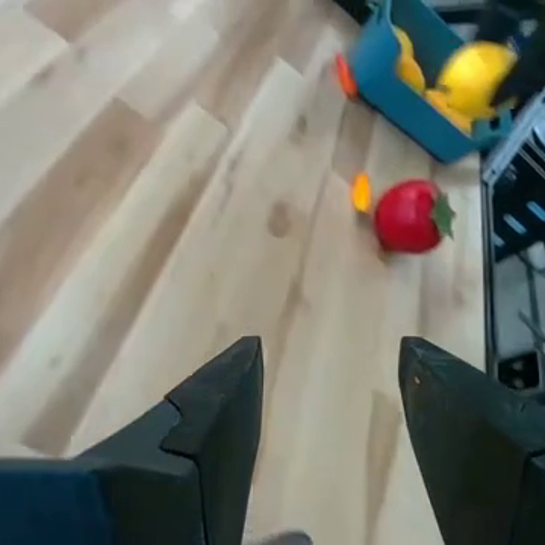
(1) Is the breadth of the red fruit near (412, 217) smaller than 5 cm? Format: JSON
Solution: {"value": false}
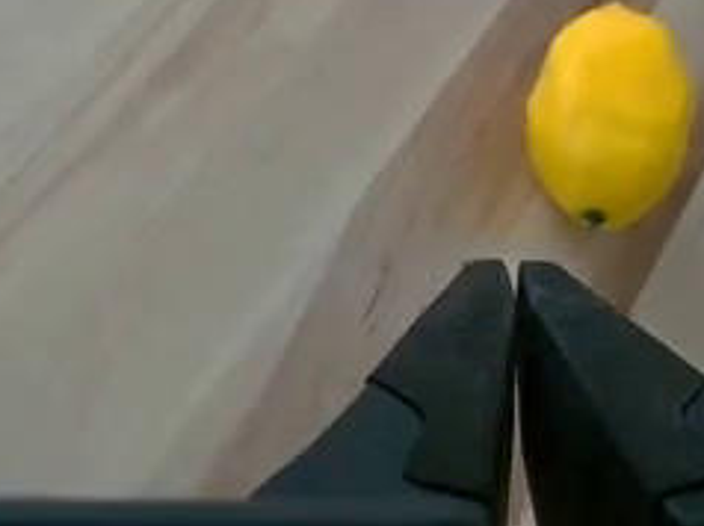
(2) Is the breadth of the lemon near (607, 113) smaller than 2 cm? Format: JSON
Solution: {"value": false}
